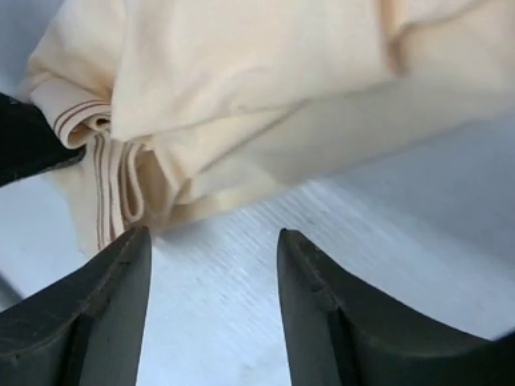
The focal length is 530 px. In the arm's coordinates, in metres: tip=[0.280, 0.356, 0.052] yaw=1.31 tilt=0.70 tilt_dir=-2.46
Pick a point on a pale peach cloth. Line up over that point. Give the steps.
Pale peach cloth: pixel (298, 12)
Going straight down, the gripper lands at: (269, 176)
Gap right in the picture ≈ 0.008 m
Gap up in the picture ≈ 0.056 m
Picture right, in the arm's axes = (cos(yaw), sin(yaw)) = (cos(1.31), sin(1.31)) = (0.258, 0.966)
Picture up, in the arm's axes = (-sin(yaw), cos(yaw)) = (-0.966, 0.258)
Move = gap right × picture right + gap up × picture up = 0.008 × (0.258, 0.966) + 0.056 × (-0.966, 0.258) = (-0.052, 0.022) m
Target = tip + move = (0.280, 0.356) + (-0.052, 0.022) = (0.228, 0.378) m
Distance to move = √((-0.052)² + 0.022²) = 0.056 m
Lined up before the move (within 0.02 m)? 0.056 ≥ 0.02, so no
